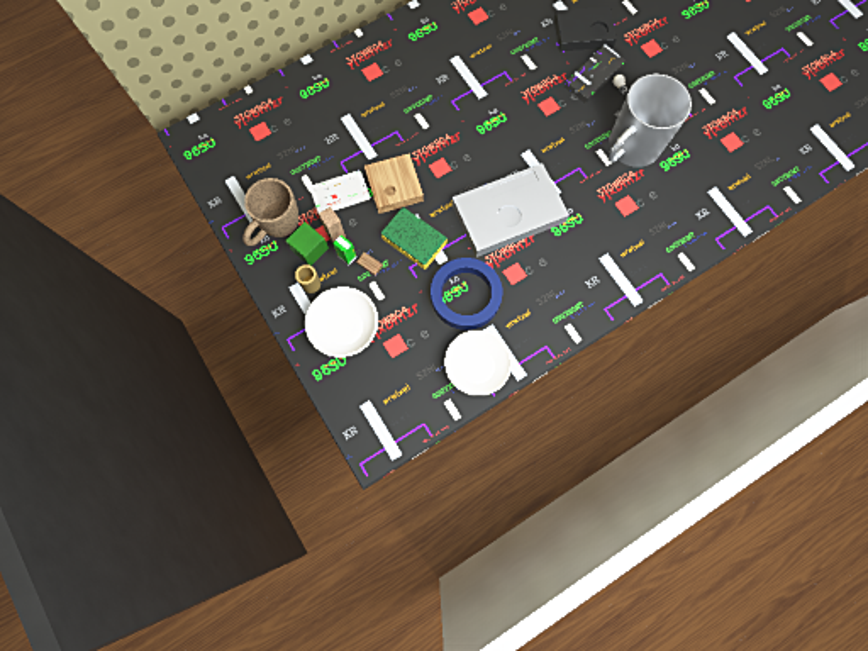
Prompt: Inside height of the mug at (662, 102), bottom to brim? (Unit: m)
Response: 0.108

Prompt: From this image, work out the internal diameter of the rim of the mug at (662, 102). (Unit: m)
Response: 0.089

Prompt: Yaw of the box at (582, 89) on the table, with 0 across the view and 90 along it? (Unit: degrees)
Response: 46

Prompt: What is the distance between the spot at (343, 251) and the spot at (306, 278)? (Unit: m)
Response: 0.082

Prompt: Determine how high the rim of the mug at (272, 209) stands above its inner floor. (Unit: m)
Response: 0.062

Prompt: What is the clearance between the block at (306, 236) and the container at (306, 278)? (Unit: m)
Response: 0.013

